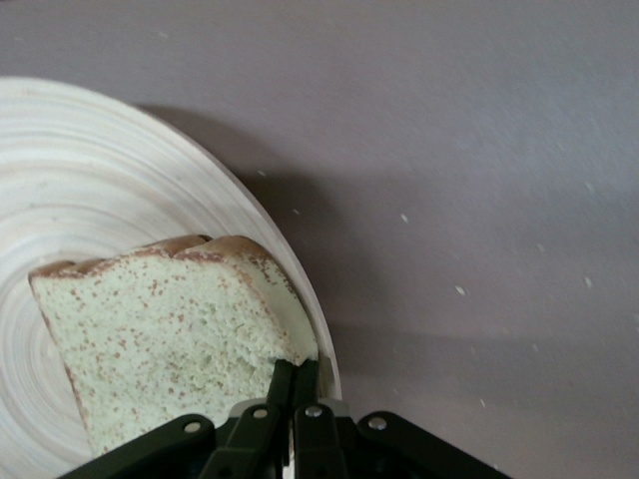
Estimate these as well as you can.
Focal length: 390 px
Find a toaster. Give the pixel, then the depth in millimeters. Not found.
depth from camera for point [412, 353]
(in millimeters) 197mm.
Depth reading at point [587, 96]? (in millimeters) 166mm.
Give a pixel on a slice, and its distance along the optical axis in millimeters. [165, 339], 176mm
